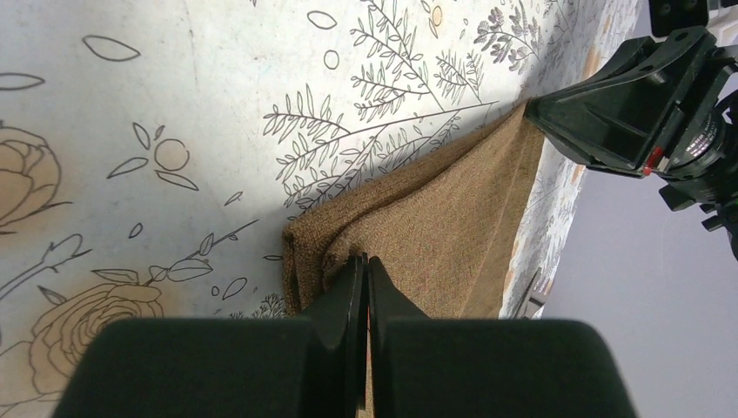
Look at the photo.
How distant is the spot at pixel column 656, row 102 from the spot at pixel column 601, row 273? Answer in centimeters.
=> Looks like 53.2 centimeters.
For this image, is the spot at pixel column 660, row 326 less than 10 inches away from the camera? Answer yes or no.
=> No
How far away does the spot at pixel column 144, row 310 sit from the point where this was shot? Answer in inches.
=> Approximately 3.6 inches.
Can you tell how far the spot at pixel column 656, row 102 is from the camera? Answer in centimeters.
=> Around 25.0 centimeters.
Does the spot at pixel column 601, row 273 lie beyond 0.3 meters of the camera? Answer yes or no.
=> Yes
